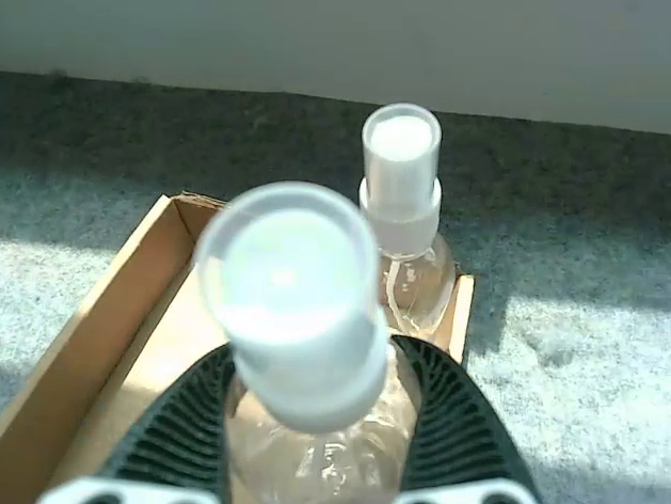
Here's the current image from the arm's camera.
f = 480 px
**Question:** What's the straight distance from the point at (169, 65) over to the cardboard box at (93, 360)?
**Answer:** About 22.6 cm.

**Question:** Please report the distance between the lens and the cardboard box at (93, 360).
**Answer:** About 20.8 cm.

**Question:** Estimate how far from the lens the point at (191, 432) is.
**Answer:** About 8.9 cm.

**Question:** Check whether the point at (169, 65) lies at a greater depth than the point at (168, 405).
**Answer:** Yes.

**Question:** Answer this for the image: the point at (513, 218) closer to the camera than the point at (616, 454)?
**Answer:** No.

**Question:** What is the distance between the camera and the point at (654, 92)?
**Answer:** About 30.7 cm.

